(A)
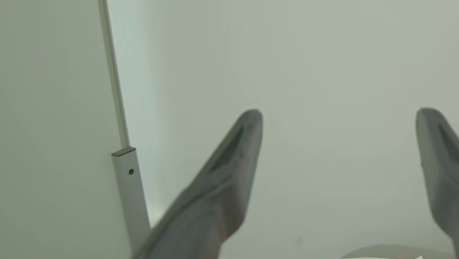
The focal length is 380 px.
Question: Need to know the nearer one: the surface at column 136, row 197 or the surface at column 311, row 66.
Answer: That would be the surface at column 311, row 66.

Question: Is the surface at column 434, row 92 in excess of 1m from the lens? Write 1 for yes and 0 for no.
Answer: 0

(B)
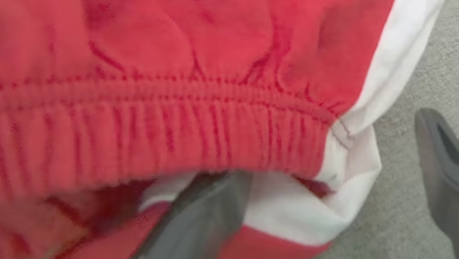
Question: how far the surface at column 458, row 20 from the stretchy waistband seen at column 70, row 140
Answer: About 0.188m.

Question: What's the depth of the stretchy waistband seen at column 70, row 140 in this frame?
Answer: Approximately 0.088m.

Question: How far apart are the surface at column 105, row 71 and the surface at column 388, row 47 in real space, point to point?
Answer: I get 0.077m.

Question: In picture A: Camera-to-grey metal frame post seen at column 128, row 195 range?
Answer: It's roughly 0.886m from the lens.

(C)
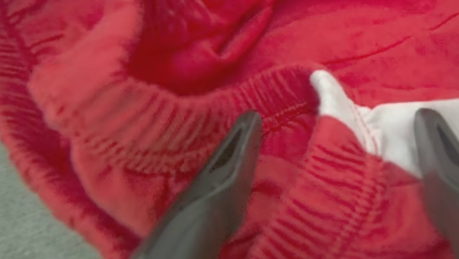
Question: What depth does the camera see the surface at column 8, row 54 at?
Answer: 0.130m.

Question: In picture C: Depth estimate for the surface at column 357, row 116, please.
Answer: Its depth is about 0.100m.

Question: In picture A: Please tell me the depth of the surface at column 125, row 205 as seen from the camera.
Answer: About 0.889m.

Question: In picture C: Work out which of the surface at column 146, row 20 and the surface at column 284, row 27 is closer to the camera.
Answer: That's the surface at column 146, row 20.

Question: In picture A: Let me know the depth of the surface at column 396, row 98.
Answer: I'd estimate 0.552m.

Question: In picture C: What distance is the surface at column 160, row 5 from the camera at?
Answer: The surface at column 160, row 5 sits about 0.108m away.

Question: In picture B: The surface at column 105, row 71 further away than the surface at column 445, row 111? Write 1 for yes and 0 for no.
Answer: 0

